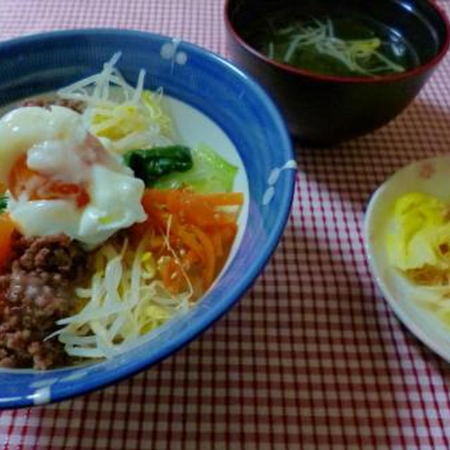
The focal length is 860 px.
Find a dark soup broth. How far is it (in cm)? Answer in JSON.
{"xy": [334, 44], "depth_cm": 53.0}
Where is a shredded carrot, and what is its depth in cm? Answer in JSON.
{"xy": [191, 233], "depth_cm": 41.1}
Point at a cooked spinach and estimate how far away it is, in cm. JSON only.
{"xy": [158, 162], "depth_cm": 44.4}
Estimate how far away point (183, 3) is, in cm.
65.0
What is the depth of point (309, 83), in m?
0.458
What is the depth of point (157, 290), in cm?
40.9
